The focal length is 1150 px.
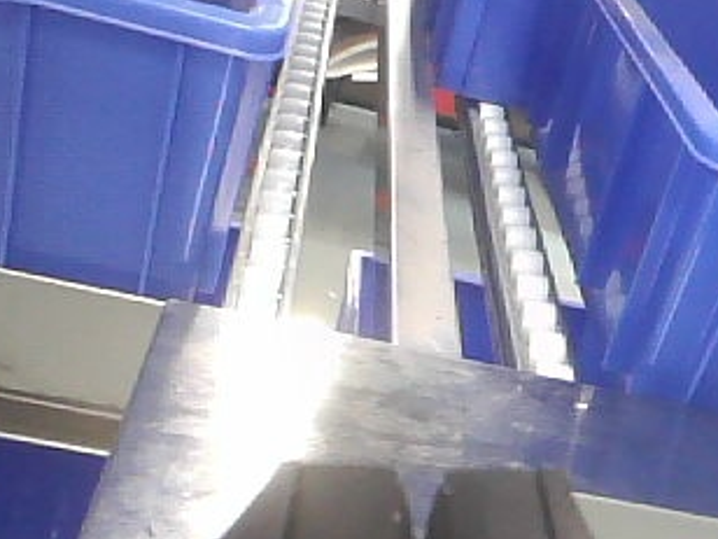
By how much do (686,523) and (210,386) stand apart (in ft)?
0.629

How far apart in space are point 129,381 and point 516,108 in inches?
17.11

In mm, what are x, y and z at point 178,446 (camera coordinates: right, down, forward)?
(-65, 64, 418)

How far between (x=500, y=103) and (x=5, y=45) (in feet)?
1.581

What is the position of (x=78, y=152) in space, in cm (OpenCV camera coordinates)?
(-13.0, -5.4, 54.0)

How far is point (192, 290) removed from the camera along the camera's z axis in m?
0.585

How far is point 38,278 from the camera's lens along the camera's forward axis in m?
0.573

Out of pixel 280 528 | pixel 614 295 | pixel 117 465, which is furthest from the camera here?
pixel 614 295

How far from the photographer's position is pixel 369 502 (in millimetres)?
107

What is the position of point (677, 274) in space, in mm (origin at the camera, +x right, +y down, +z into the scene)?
(154, 2, 558)

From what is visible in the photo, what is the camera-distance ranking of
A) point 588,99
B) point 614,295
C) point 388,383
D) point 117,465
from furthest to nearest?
point 588,99 → point 614,295 → point 388,383 → point 117,465

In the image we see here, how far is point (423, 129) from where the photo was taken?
78.2 centimetres

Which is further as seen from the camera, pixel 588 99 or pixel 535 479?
pixel 588 99

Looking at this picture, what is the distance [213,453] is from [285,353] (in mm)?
74

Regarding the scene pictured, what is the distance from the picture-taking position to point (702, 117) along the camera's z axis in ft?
1.783

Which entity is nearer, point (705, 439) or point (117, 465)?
point (117, 465)

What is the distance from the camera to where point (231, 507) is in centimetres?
39.7

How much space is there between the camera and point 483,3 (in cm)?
88.6

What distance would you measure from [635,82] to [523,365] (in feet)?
0.566

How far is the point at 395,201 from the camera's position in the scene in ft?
2.128

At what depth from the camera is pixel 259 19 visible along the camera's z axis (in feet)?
1.628

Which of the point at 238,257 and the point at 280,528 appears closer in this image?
the point at 280,528

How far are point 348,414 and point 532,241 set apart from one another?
1.061 ft
